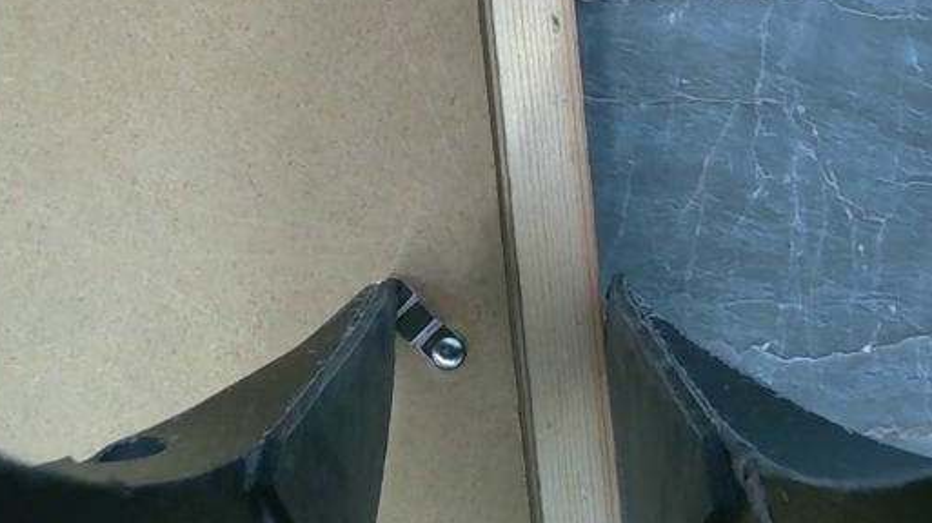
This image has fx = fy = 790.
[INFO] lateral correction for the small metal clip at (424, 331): left
